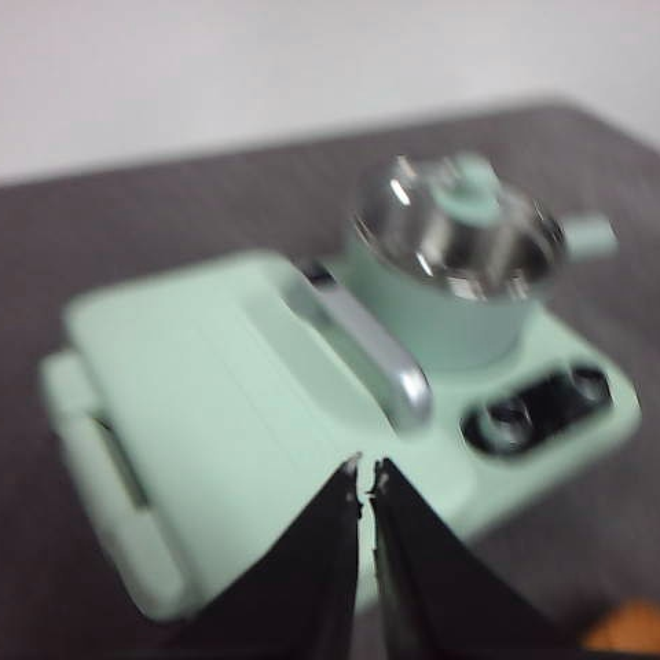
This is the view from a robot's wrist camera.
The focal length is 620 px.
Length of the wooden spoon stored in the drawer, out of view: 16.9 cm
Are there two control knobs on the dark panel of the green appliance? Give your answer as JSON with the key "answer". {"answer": "yes"}
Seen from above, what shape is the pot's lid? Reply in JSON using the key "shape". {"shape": "round"}
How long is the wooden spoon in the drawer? The wooden spoon in the drawer is 16.9 cm long.
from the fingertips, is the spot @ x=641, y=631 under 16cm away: No
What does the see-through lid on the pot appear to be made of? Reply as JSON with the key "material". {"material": "glass"}
